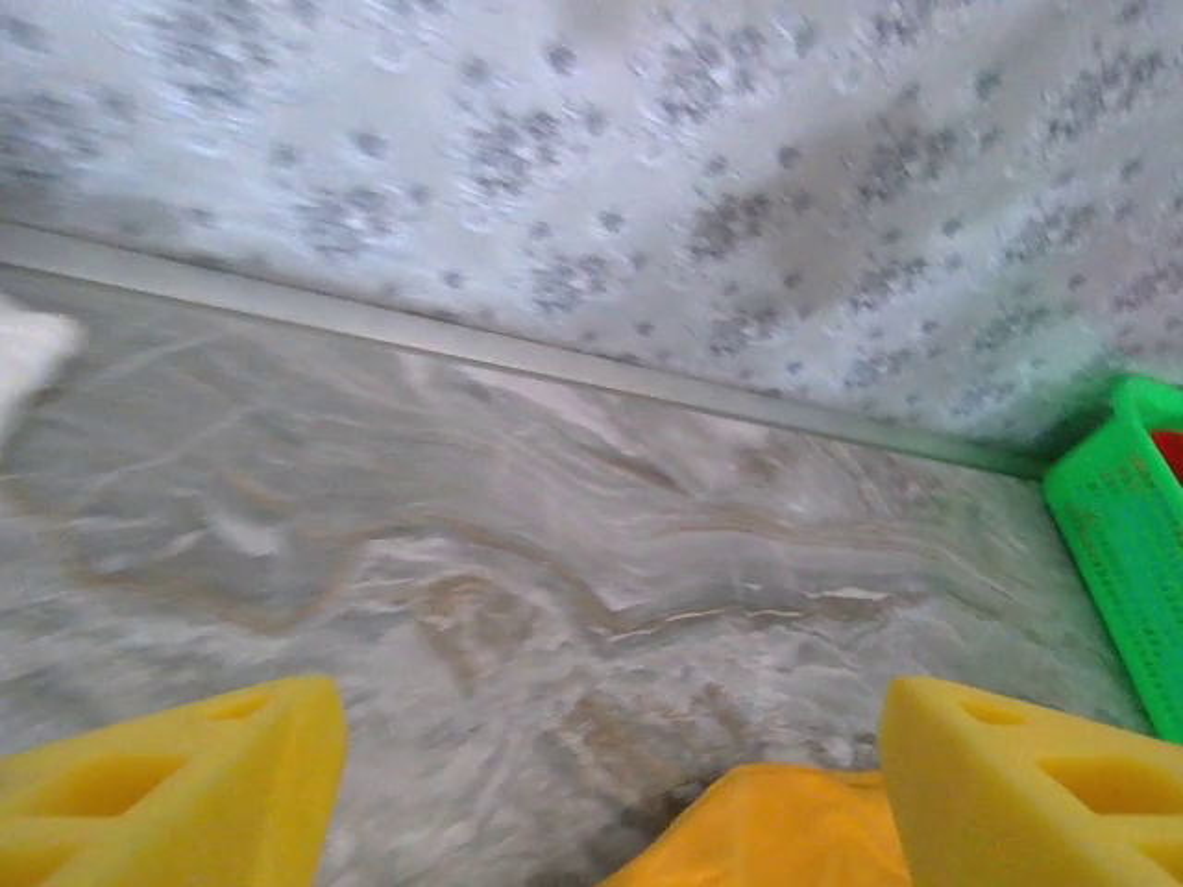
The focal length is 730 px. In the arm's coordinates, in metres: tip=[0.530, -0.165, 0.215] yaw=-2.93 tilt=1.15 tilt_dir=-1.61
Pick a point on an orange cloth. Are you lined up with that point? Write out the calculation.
Orange cloth: at (773, 823)
Where the gripper would land if lowered straight down: (322, 870)
Gap right in the image ≈ 0.182 m
Gap up in the image ≈ 0.026 m
Image right, in the arm's axes = (cos(yaw), sin(yaw)) = (cos(-2.93), sin(-2.93)) = (-0.978, -0.210)
Image up, in the arm's axes = (-sin(yaw), cos(yaw)) = (0.210, -0.978)
Move = gap right · image right + gap up · image up = 0.182 · (-0.978, -0.210) + 0.026 · (0.210, -0.978) = (-0.173, -0.064) m
New position = tip + move = (0.530, -0.165) + (-0.173, -0.064) = (0.357, -0.229) m
Distance to move = √((-0.173)² + (-0.064)²) = 0.184 m
Lined up (within 0.02 m)? 0.184 ≥ 0.02, so no
